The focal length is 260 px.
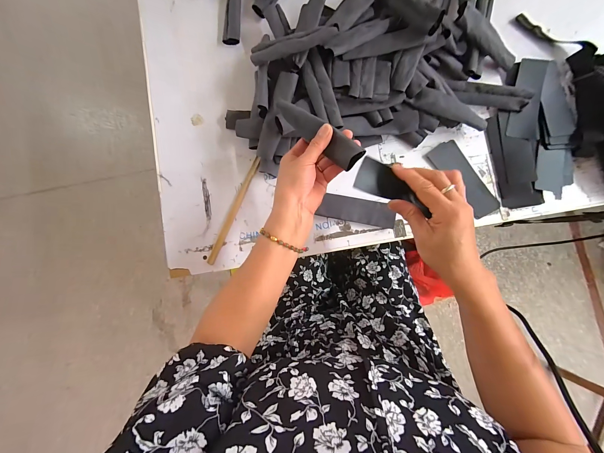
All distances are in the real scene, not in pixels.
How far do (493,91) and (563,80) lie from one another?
0.500ft

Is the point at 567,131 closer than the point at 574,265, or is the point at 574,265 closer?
the point at 567,131

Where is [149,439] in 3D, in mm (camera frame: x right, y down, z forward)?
(-118, 164, 200)

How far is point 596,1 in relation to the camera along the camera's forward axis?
50.3 centimetres

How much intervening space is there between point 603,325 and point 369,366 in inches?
63.98

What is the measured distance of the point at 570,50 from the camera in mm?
484

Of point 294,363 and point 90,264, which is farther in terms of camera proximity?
point 90,264

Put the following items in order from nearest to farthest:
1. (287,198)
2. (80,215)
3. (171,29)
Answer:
(287,198) → (171,29) → (80,215)

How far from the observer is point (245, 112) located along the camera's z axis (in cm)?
49.8

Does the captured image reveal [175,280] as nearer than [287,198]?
No

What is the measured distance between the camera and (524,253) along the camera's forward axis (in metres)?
1.208

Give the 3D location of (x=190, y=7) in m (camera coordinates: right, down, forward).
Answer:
(-0.232, -0.458, 0.542)

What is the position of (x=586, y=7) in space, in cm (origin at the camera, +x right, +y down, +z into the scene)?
(54.7, -42.0, 49.8)

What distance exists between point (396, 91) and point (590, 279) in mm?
1468

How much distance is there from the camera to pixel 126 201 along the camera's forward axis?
133.2cm

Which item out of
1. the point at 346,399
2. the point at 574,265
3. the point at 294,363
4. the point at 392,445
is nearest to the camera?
the point at 392,445

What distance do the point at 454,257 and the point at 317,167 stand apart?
21.0 centimetres

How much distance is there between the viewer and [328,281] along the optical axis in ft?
1.910

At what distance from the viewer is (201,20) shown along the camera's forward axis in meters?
0.536

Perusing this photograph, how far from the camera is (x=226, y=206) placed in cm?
49.5

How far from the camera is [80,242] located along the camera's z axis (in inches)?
53.03

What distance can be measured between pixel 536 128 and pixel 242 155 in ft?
1.788

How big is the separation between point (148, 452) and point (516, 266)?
4.970 ft
